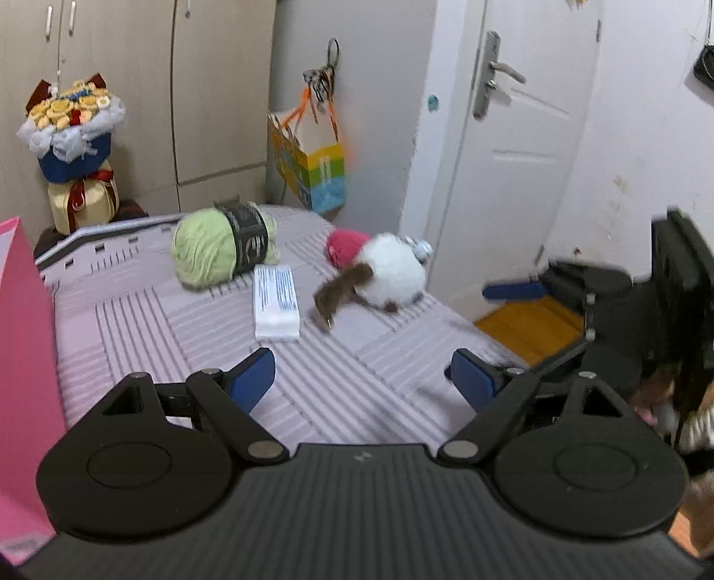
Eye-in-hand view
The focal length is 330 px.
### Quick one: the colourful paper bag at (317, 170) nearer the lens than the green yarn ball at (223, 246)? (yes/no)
no

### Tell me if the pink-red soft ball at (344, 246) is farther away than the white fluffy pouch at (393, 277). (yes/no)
yes

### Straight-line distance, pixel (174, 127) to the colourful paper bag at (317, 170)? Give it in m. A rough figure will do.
I get 0.51 metres.

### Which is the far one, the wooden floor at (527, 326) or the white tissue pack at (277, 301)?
That would be the wooden floor.

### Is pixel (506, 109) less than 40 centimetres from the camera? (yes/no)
no

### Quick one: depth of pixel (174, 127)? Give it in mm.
Its depth is about 830 millimetres.

